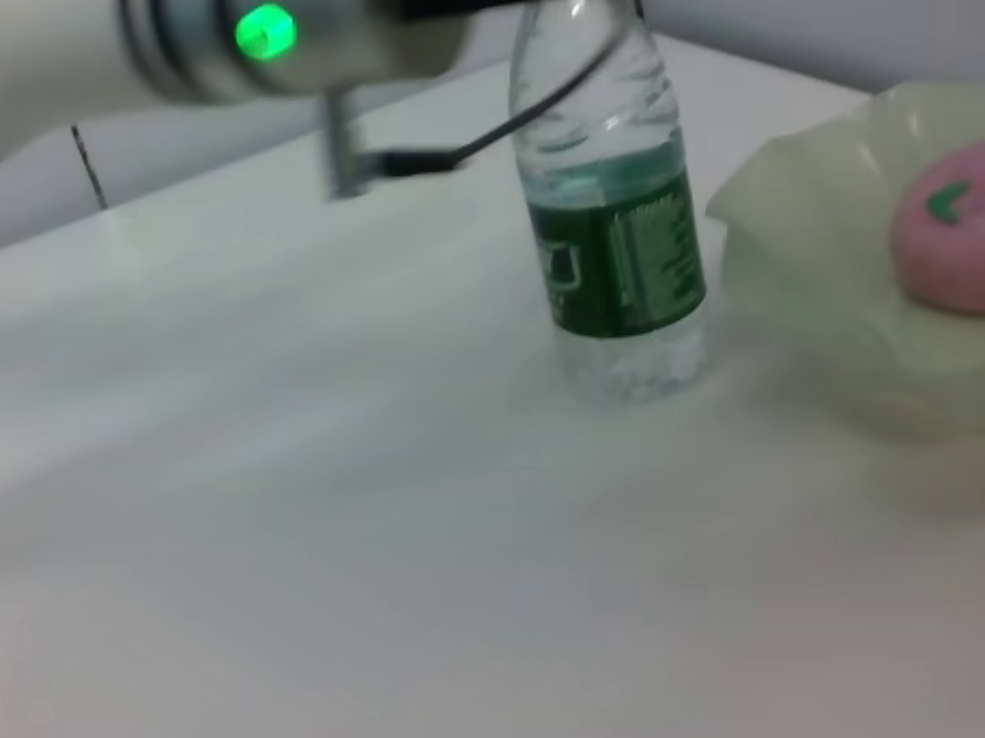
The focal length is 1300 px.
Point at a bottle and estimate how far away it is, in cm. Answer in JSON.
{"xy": [618, 220], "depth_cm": 46.3}
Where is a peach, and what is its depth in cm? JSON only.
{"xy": [973, 220], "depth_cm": 46.9}
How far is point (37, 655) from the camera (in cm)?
45.3
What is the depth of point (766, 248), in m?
0.48
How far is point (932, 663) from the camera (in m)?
0.35
